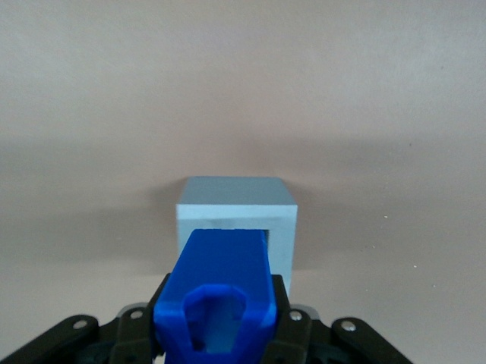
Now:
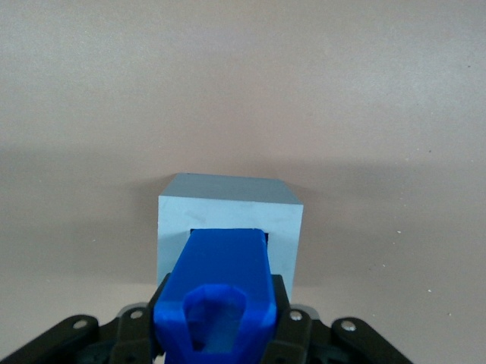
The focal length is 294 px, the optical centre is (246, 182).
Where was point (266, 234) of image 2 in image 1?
[267, 231]
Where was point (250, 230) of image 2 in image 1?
[251, 230]
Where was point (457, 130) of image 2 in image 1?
[435, 124]
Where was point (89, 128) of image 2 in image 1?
[107, 143]
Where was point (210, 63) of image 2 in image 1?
[210, 79]
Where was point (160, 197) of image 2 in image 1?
[177, 205]
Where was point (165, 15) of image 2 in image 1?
[167, 39]
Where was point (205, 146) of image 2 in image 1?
[210, 153]
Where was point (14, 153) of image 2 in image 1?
[43, 169]
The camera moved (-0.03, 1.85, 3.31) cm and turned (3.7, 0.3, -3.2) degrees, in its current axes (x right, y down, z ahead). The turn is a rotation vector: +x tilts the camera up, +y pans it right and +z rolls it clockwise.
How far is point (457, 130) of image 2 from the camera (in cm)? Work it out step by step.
Same point in image 1: (435, 124)
Lens distortion: small
Corrected for the turn = (435, 124) rotated by (-3.7, -0.3, 3.2) degrees = (433, 154)
Shift in x = 433 - 457 = -24 px
Pixels from centre = 433 - 246 = 187 px
Depth = (focal length * move right - pixels from centre * move ahead) / shift = (294 * (-0.03) - 187 * 3.31) / (-24) = (-8.82 - 618.97) / (-24) = -627.79 / (-24) = 26.2 cm
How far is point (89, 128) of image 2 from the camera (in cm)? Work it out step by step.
Same point in image 1: (107, 143)
Lens distortion: small
Corrected for the turn = (107, 143) rotated by (-3.7, -0.3, 3.2) degrees = (108, 154)
Shift in y = 154 - 128 = 26 px
Pixels from centre = 154 - 182 = -28 px
Depth = (focal length * move down - pixels from centre * move ahead) / shift = (294 * 1.85 - (-28) * 3.31) / 26 = (543.9 - (-92.68)) / 26 = 636.58 / 26 = 24.5 cm
